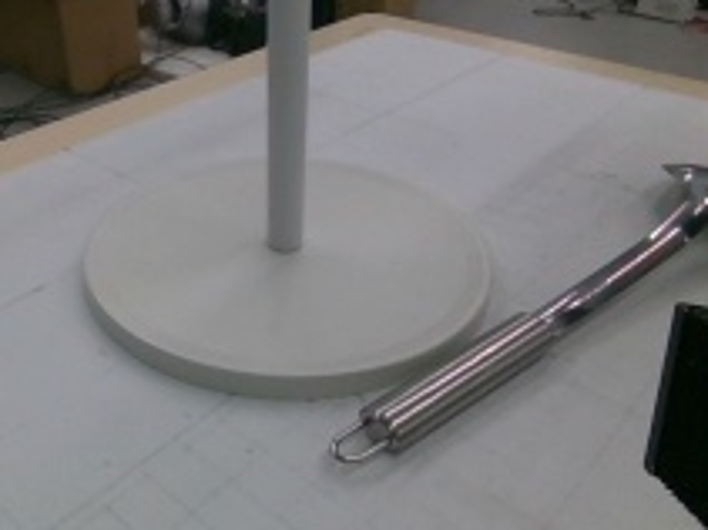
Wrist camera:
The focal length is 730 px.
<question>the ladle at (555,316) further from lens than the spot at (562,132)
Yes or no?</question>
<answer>No.</answer>
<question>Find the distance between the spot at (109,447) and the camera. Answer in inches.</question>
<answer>11 inches.</answer>
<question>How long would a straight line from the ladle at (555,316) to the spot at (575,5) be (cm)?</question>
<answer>322 centimetres.</answer>
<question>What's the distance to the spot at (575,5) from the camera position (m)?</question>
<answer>3.26 metres.</answer>
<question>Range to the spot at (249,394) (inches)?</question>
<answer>12 inches.</answer>
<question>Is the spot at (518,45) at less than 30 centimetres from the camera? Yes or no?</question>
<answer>No.</answer>
